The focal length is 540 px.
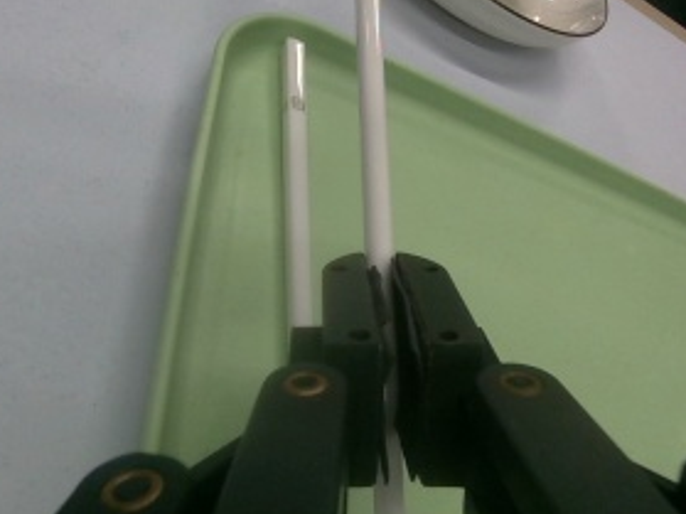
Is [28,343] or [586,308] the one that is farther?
[586,308]

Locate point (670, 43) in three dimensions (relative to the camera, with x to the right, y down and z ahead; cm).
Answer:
(26.9, -17.6, 44.7)

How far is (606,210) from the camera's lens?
258mm

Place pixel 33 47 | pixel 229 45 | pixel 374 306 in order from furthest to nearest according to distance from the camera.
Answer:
pixel 229 45, pixel 33 47, pixel 374 306

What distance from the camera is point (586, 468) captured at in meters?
0.055

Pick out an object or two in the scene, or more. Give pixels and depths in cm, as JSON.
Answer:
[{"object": "green tray", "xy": [603, 291], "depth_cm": 22.7}, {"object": "thin white chopstick", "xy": [372, 156], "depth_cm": 12.1}]

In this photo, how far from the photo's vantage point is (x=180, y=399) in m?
0.121

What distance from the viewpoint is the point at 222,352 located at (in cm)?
13.0

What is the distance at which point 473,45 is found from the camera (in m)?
0.275

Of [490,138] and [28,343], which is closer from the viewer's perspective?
[28,343]

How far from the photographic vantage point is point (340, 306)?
3.37 inches

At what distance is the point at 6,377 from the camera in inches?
4.18

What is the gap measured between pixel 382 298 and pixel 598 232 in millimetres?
185

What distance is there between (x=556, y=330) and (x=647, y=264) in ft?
0.293

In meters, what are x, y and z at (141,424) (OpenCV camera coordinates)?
(-0.044, 0.037, 0.116)

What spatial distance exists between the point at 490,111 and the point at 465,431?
0.177 metres

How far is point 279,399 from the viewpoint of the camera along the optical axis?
67 millimetres

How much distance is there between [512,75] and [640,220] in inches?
3.88
